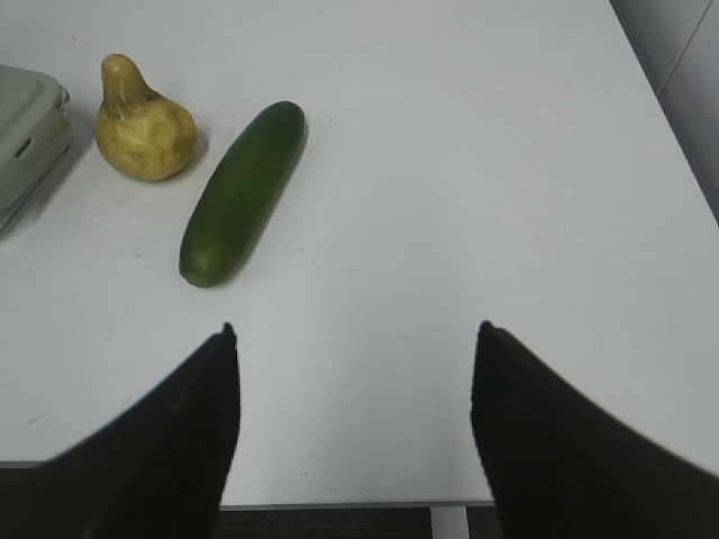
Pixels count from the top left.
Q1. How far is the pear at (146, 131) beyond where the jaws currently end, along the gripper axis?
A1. 12.1 inches

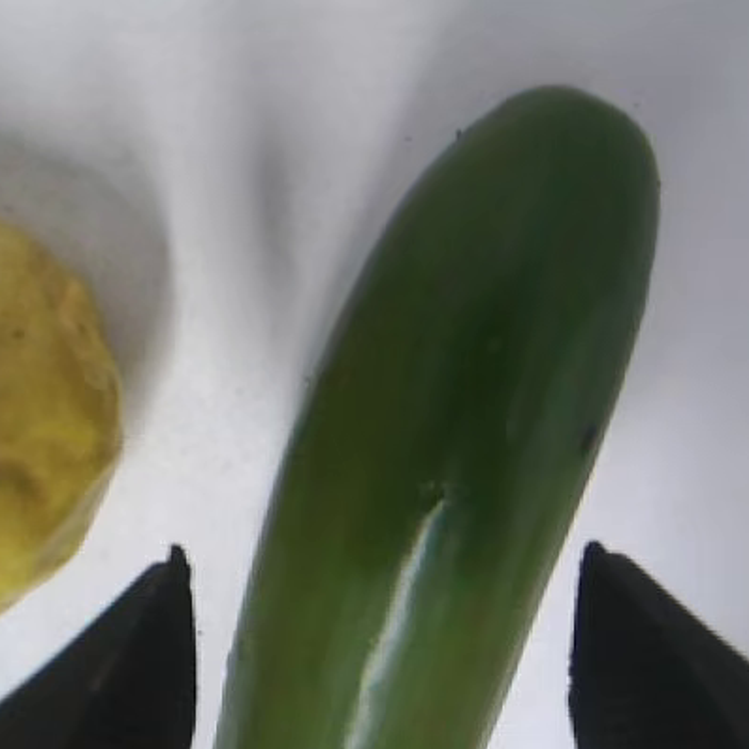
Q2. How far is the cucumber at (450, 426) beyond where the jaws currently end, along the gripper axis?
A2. 0.8 inches

